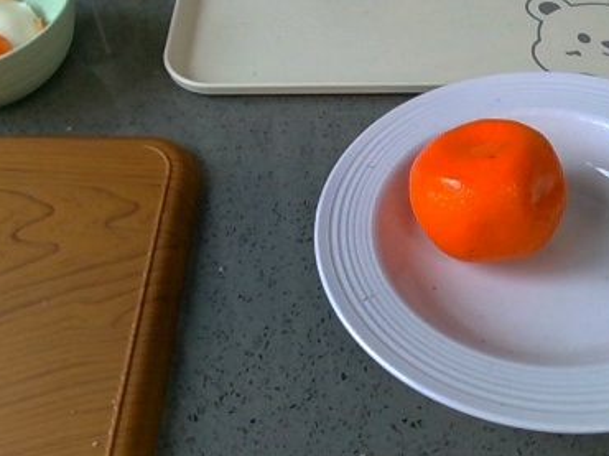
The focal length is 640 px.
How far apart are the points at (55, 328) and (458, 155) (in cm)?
20.7
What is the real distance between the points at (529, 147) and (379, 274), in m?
0.094
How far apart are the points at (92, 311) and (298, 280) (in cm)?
10.2
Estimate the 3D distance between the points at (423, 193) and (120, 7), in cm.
30.8
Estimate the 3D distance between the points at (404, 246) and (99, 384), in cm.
15.7
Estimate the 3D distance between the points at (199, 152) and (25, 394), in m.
0.164
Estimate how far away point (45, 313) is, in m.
0.305
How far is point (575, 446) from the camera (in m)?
0.290
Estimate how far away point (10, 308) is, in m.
0.306
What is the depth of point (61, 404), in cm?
27.9
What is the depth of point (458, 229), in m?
0.300
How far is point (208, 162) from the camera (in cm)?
39.3
